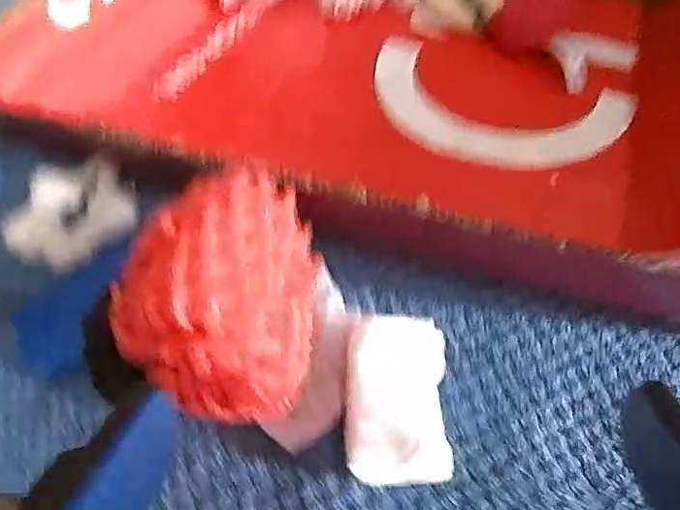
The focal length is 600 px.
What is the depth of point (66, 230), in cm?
22.8
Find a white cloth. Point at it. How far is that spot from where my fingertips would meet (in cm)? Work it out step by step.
Where the fingertips would meet: pixel (400, 388), depth ~ 12.9 cm
White cloth: pixel (397, 441), depth ~ 16.2 cm
Ahead = object depth - fingertip depth = 16.2 - 12.9 = 3.3 cm
Right of the fingertips ~ -0.1 cm
Down from the fingertips ~ 2.6 cm
Straight-line distance = sqrt(ahead**2 + right**2 + down**2) = sqrt(3.3**2 + (-0.1)**2 + 2.6**2) = 4.2 cm
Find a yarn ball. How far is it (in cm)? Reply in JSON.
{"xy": [213, 293], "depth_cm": 14.3}
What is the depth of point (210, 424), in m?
0.181
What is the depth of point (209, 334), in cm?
14.2
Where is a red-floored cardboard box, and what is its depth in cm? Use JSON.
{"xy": [451, 152], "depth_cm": 26.0}
